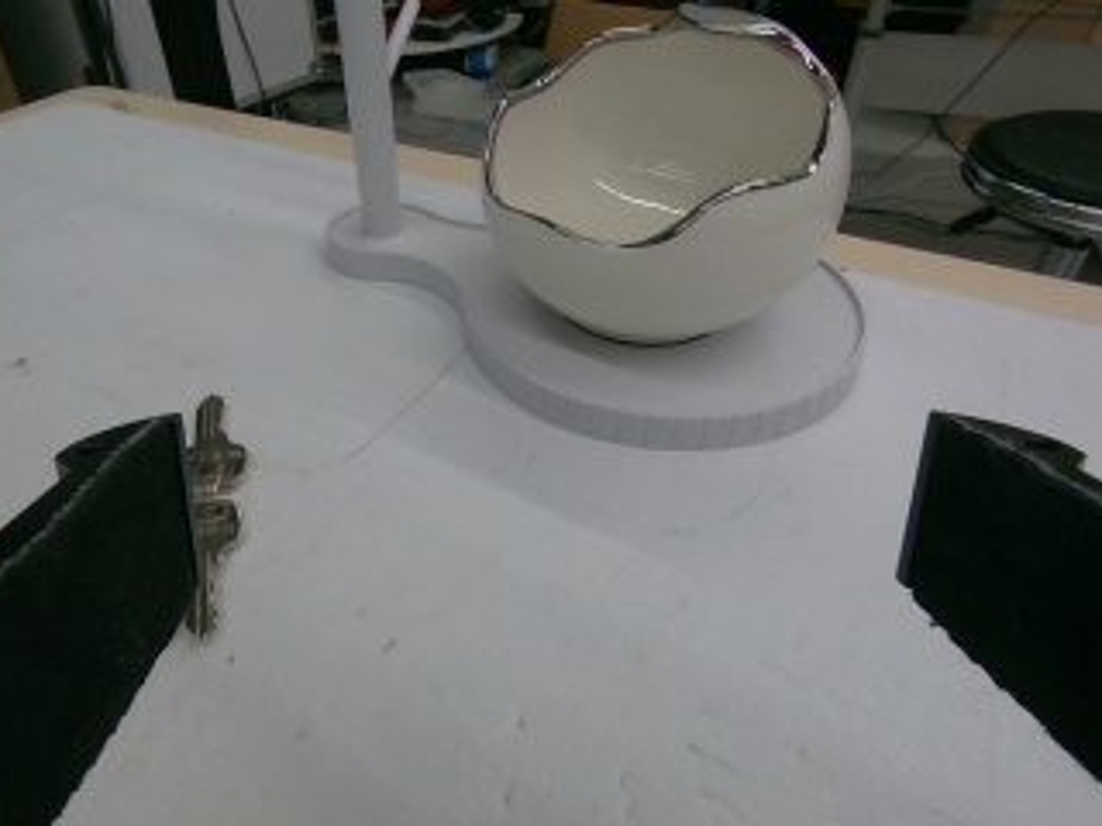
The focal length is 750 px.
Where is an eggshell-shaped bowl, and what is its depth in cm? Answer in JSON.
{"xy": [669, 149], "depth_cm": 32.5}
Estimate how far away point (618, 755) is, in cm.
18.7
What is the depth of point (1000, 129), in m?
1.022
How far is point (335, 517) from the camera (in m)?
0.251
